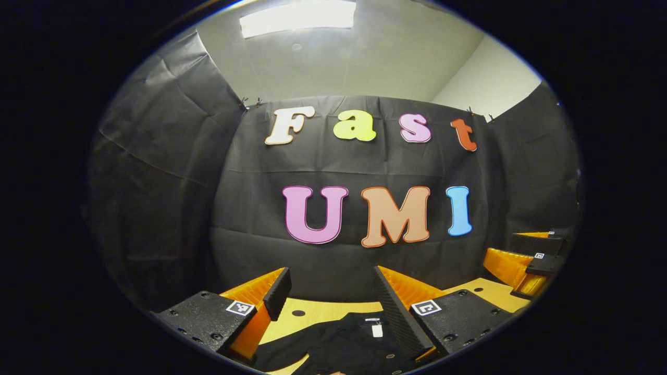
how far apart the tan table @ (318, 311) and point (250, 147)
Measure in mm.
Roughly 1034 millimetres in a straight line.
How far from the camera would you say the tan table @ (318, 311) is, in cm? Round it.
49 centimetres.
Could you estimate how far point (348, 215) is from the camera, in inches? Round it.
Depth: 28 inches.
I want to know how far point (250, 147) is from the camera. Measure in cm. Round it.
That's 88 centimetres.
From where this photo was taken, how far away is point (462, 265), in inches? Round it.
Estimated at 21 inches.
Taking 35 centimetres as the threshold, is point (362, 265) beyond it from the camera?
yes
